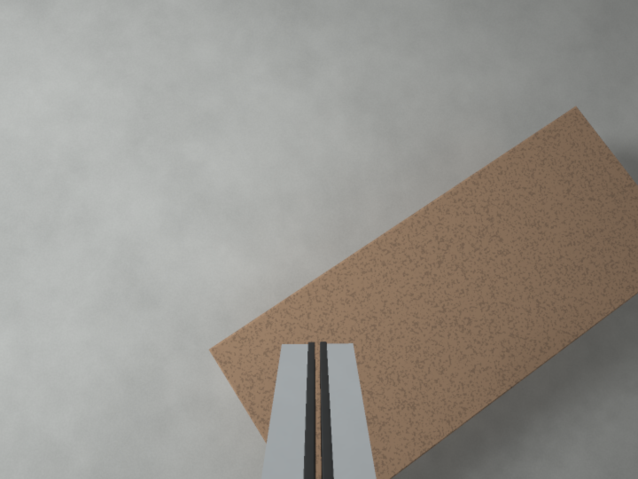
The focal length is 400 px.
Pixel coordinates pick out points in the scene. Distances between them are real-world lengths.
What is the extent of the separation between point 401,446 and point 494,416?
88 mm

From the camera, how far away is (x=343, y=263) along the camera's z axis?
0.548ft

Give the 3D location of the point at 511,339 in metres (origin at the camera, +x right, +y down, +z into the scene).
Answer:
(0.080, 0.041, 0.165)

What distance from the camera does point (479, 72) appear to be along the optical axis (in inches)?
9.71

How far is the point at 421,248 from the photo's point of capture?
0.17 m

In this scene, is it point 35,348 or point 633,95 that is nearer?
point 35,348

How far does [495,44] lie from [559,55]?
0.135ft

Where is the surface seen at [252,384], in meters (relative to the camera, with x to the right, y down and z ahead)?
(-0.026, 0.058, 0.158)

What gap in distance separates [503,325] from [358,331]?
0.06m

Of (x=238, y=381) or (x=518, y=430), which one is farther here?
(x=518, y=430)

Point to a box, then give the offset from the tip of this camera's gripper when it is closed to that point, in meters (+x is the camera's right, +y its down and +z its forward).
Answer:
(461, 294), offset (0.060, -0.009, 0.077)

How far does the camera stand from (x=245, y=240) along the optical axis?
22.5 centimetres

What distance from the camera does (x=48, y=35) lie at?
0.782 ft

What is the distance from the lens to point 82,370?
21.2 cm

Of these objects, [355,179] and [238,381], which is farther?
[355,179]

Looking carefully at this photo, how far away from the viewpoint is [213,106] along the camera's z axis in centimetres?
23.6

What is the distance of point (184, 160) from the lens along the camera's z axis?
0.23 m

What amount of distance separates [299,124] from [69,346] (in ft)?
0.58
